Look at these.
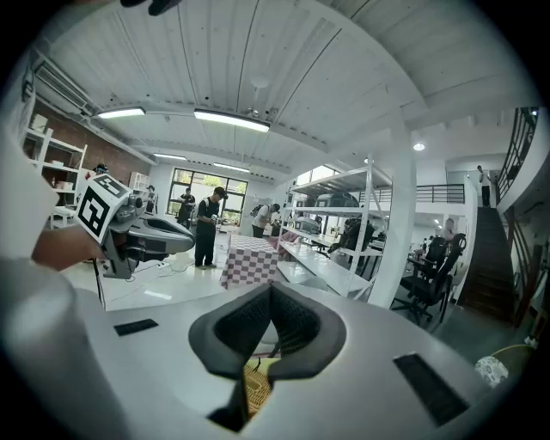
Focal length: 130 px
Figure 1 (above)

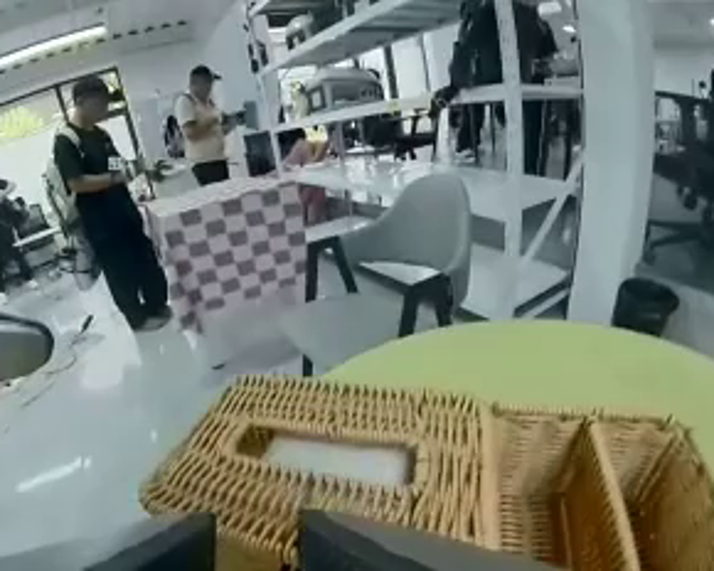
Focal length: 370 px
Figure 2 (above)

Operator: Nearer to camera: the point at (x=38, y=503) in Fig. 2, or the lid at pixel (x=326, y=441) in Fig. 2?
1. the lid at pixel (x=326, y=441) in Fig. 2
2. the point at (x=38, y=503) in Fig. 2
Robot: 1
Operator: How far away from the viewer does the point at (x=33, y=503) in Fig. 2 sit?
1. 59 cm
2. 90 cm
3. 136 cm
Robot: 2
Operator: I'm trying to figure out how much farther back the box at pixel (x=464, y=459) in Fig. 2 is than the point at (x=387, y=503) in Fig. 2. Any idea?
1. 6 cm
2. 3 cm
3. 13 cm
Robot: 2
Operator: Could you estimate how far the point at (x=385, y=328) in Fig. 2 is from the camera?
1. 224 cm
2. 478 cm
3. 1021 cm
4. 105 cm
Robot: 4
